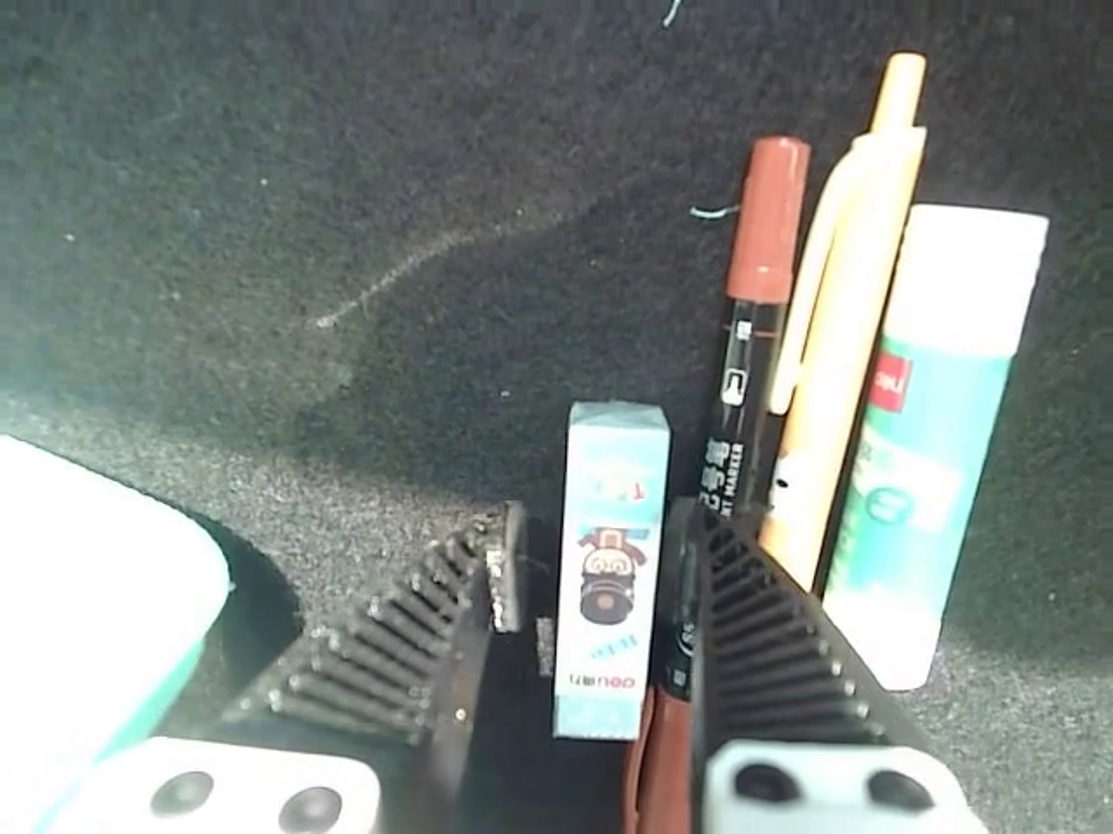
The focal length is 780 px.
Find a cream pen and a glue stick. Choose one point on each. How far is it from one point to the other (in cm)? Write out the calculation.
Cream pen: pixel (854, 329), depth ≈ 13.4 cm
Glue stick: pixel (922, 450), depth ≈ 13.2 cm
Offset in the image plane ≈ 2.3 cm
Depth offset = 13.4 - 13.2 = 0.2 cm
Straight-line distance = √(offset in the image plane² + depth offset²) = √(2.3² + 0.2²) = 2.3 cm
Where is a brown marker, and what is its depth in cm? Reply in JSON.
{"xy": [757, 297], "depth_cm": 13.1}
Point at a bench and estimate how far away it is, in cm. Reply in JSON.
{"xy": [261, 209], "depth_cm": 13.4}
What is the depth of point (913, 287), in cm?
12.9
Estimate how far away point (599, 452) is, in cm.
12.6
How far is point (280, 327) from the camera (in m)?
0.14
